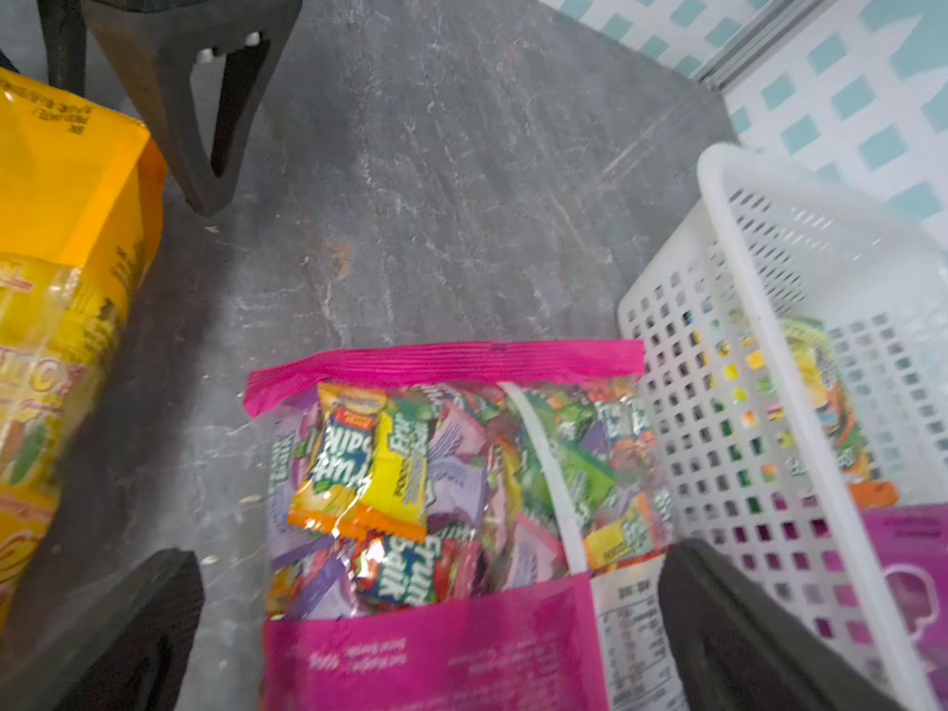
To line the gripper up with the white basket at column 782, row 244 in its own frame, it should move 23.1 cm to the right and 2.6 cm down.
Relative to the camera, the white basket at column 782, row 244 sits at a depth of 32.7 cm.
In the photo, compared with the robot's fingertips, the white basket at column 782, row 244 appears higher.
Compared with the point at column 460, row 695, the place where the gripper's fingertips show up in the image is higher.
